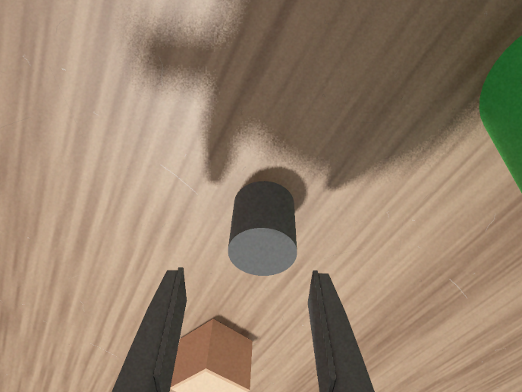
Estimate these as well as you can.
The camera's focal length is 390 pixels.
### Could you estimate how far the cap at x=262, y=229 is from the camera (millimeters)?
Approximately 155 millimeters.

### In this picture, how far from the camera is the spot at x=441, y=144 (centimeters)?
The spot at x=441, y=144 sits about 16.4 centimeters away.

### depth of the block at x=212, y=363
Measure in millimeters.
I'd say 226 millimeters.

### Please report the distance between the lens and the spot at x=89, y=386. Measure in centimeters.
Depth: 31.0 centimeters.

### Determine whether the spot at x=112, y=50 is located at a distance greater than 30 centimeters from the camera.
no

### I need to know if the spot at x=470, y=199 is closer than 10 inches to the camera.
yes

